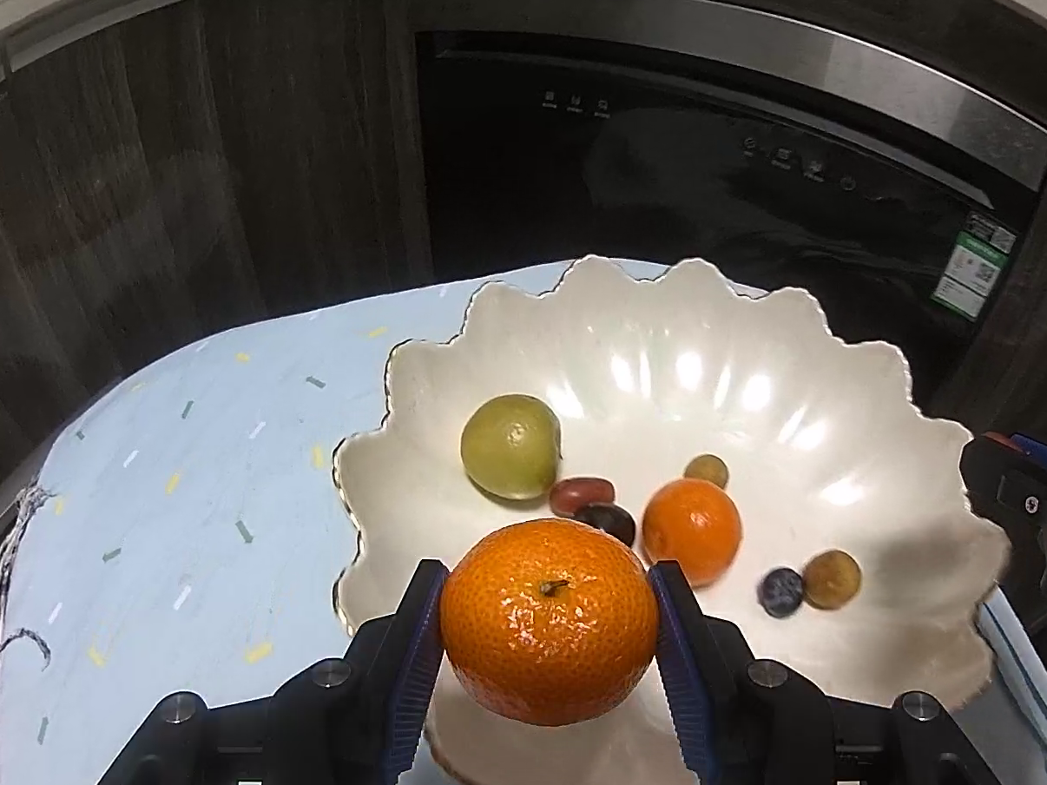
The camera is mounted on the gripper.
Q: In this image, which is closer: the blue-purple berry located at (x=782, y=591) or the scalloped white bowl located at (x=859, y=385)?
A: the blue-purple berry
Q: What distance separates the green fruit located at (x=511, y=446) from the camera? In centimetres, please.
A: about 22.8 cm
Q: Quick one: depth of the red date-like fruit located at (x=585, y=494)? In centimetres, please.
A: about 23.8 cm
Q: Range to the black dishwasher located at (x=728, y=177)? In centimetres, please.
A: about 38.4 cm
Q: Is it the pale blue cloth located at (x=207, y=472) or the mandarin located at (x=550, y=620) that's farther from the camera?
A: the pale blue cloth
